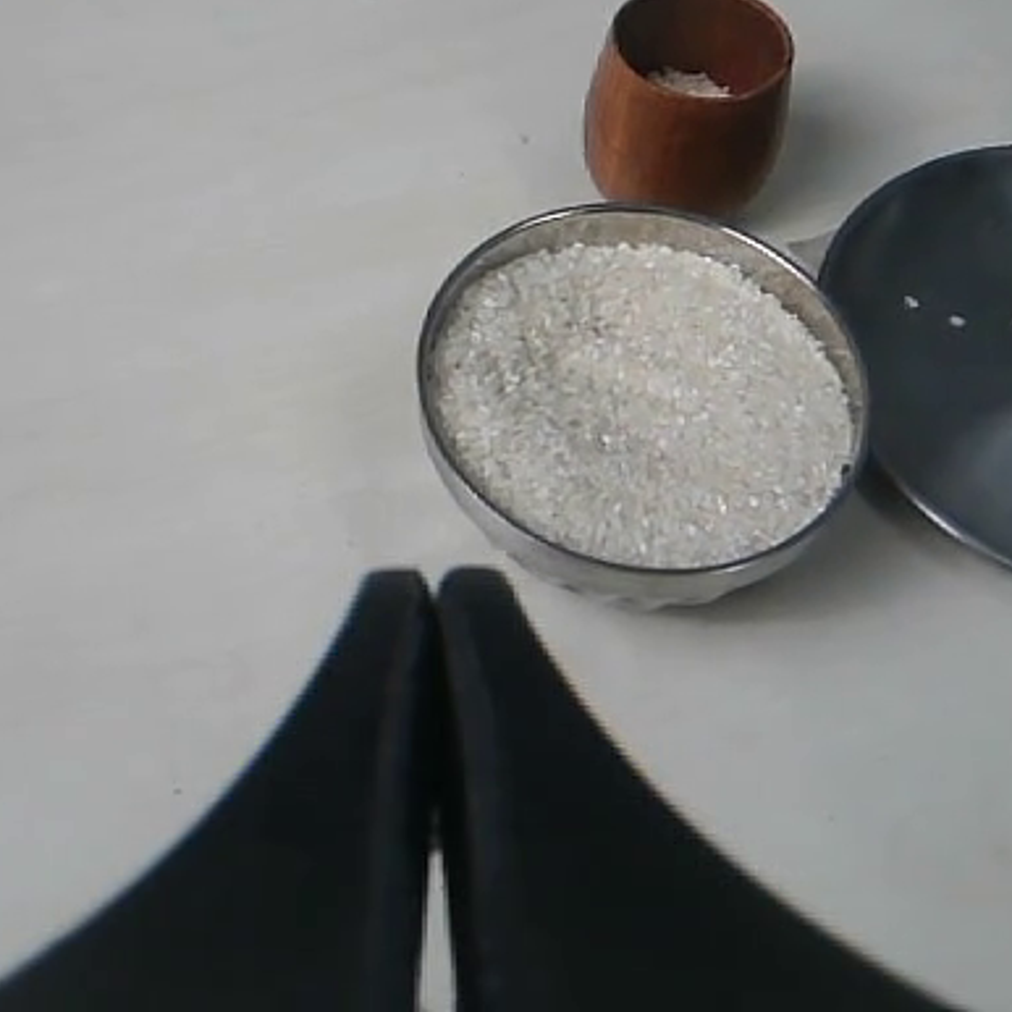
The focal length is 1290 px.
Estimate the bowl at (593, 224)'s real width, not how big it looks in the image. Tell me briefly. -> It measures about 136 millimeters.
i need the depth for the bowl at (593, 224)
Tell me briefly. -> Its depth is about 442 millimeters.
